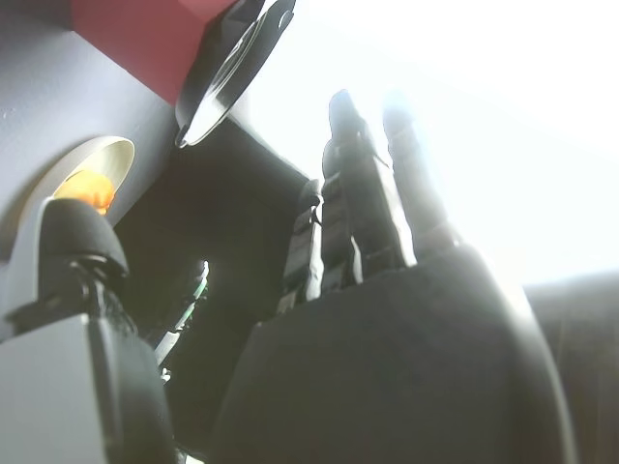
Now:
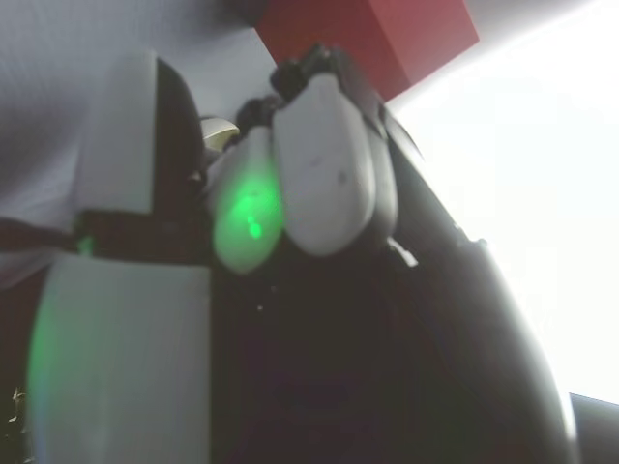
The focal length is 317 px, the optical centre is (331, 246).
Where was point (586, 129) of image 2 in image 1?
[445, 34]
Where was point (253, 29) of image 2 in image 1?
[75, 33]
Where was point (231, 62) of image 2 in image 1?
[74, 72]
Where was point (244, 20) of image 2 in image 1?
[52, 23]
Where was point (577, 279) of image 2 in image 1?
[496, 175]
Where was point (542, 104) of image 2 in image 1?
[400, 26]
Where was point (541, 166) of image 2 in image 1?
[423, 84]
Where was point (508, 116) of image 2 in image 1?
[377, 48]
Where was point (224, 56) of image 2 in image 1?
[60, 67]
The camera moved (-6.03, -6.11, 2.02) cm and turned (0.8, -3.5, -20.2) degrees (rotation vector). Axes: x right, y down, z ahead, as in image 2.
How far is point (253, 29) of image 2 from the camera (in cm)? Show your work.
Match in image 1: (75, 33)
Lens distortion: too large to triangulate
Depth ≈ 23.7 cm
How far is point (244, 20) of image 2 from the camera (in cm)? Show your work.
Match in image 1: (52, 23)
Lens distortion: too large to triangulate
Depth ≈ 21.6 cm
